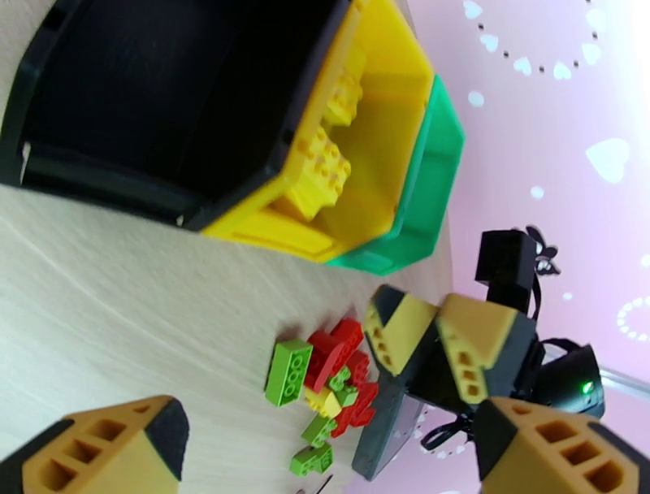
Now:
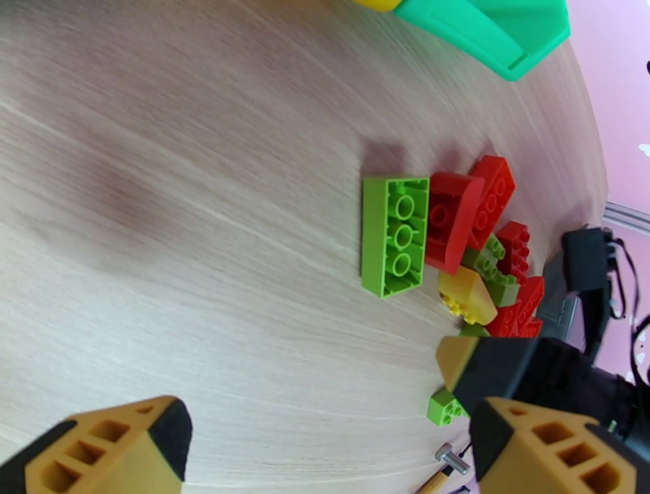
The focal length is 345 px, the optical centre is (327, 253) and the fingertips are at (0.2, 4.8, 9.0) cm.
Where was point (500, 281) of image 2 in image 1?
[345, 391]
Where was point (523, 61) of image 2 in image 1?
[392, 268]
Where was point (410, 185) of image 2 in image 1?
[303, 351]
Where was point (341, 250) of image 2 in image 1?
[257, 379]
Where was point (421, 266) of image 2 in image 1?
[300, 390]
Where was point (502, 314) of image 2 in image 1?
[344, 410]
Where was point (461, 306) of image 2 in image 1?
[318, 407]
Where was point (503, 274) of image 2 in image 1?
[347, 386]
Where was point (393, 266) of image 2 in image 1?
[286, 390]
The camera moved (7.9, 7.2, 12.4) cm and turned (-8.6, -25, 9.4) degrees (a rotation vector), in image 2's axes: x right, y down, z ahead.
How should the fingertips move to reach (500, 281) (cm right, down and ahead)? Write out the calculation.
In image 1: (345, 391)
Lens distortion: too large to triangulate
Estimated depth ≈ 25.3 cm
Right of the camera ≈ 14.2 cm
Down from the camera ≈ 2.3 cm
From the fingertips = (right, down, depth) − fingertips = (14.2, 2.3, 25.3) − (0.2, 4.8, 9.0) = (14.0, -2.5, 16.3) cm
Would the fingertips close on that exact spot? no
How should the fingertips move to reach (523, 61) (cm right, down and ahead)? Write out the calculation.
In image 1: (392, 268)
Lens distortion: too large to triangulate
Estimated depth ≈ 17.0 cm
Right of the camera ≈ 13.1 cm
Down from the camera ≈ -12.8 cm
From the fingertips = (right, down, depth) − fingertips = (13.1, -12.8, 17.0) − (0.2, 4.8, 9.0) = (12.9, -17.6, 8.0) cm
Would the fingertips close on that exact spot? no
